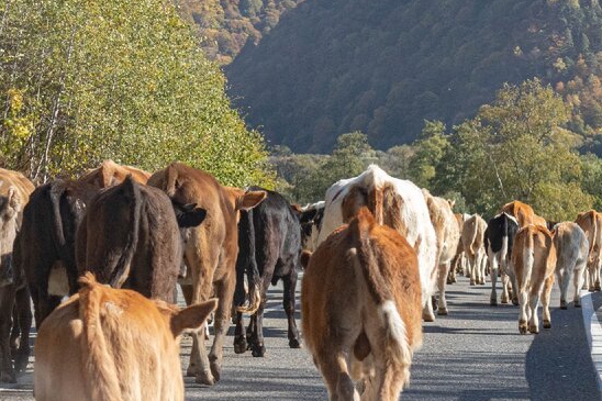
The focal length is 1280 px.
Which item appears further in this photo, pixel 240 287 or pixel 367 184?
pixel 240 287

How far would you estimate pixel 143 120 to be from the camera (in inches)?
1067

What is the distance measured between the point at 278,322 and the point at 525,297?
3.69 metres

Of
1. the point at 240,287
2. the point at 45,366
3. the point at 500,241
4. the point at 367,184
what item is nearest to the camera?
the point at 45,366

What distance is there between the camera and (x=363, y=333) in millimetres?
6636

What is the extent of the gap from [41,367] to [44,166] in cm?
2020

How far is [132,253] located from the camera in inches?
330

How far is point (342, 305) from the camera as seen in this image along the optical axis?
665cm

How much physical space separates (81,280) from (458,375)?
278 inches

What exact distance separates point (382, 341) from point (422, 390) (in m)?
4.13

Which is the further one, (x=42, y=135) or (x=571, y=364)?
(x=42, y=135)

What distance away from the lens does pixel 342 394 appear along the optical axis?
647 centimetres

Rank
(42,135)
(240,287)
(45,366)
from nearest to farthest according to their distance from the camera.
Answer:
(45,366) < (240,287) < (42,135)

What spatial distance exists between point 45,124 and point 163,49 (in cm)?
503

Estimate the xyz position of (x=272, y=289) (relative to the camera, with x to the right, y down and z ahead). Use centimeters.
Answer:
(-60, 195, 2829)

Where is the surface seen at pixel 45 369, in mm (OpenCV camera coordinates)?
(-893, 596, 4615)

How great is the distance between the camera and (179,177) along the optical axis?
10962 millimetres

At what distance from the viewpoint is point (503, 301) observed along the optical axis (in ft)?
74.7

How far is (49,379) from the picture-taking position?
178 inches

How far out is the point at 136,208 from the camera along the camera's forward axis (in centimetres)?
849

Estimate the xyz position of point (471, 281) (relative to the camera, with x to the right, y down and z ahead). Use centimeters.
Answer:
(438, 209, 3263)

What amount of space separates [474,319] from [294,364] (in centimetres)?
661
